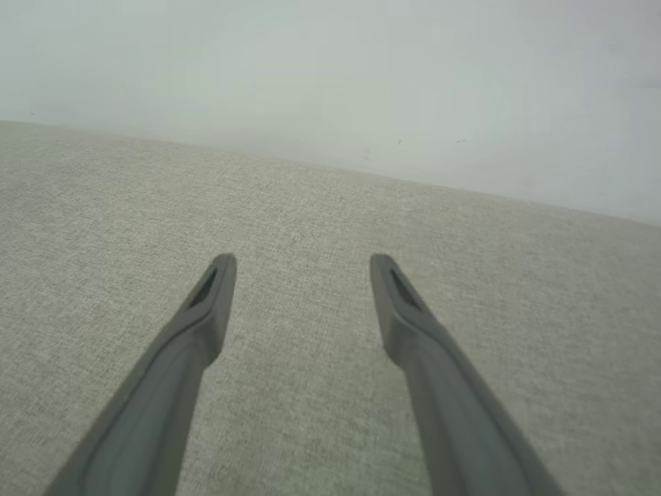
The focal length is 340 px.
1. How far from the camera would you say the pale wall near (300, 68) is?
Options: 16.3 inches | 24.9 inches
16.3 inches
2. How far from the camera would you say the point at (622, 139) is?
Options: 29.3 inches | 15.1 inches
15.1 inches
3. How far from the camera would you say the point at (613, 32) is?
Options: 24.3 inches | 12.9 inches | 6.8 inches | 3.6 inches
12.9 inches
